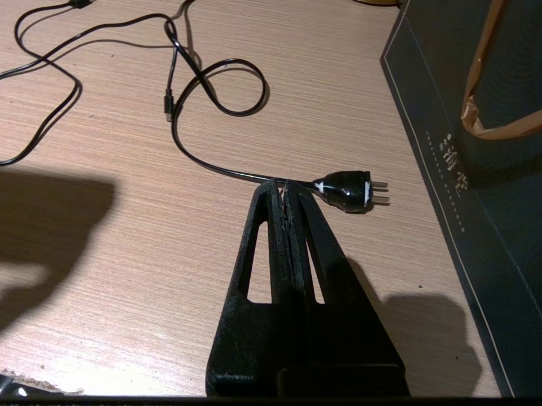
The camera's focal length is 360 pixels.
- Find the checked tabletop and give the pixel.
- This photo doesn't show any checked tabletop.
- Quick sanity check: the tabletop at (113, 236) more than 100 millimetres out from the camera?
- yes
